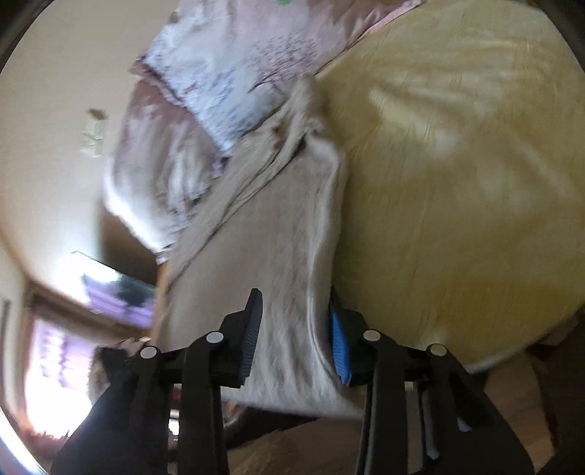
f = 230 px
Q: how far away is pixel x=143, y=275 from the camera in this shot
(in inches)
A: The camera is 41.0 in from pixel x=143, y=275.
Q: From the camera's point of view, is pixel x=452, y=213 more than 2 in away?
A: yep
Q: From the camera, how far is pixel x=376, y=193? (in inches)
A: 5.0 in or so.
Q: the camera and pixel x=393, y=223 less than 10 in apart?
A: yep
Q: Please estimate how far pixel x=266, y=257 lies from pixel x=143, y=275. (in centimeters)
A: Estimated: 118.7 cm.
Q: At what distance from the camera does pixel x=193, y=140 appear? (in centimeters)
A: Depth: 44.4 cm.
